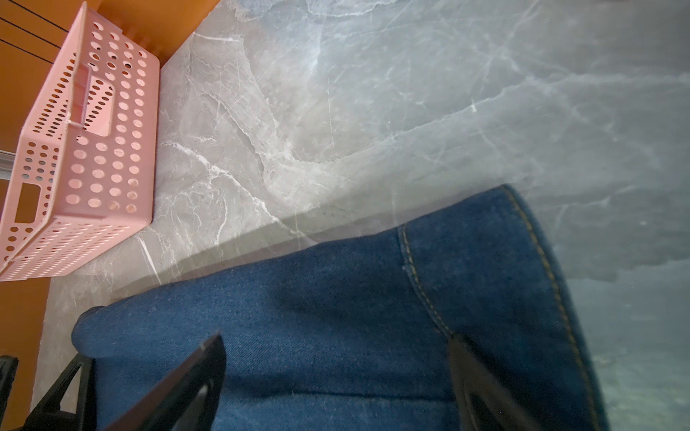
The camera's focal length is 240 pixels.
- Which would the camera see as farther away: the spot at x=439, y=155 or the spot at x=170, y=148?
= spot at x=170, y=148
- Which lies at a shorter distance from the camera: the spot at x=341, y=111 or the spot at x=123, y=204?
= spot at x=341, y=111
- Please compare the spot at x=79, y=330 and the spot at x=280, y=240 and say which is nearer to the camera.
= spot at x=280, y=240
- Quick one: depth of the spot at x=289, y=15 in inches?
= 8.2
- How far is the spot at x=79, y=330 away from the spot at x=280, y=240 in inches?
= 11.1
